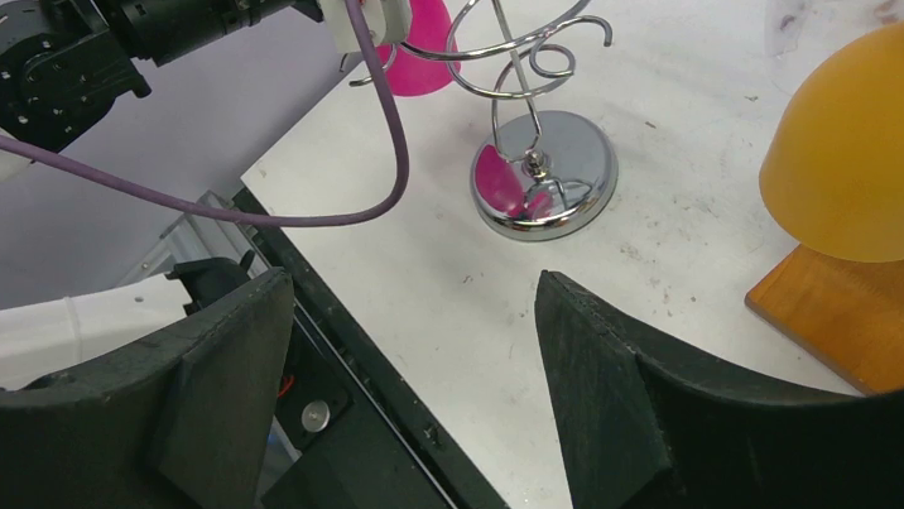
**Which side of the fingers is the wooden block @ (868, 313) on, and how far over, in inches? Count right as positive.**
+12.3

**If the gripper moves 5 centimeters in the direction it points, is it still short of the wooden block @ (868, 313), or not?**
yes

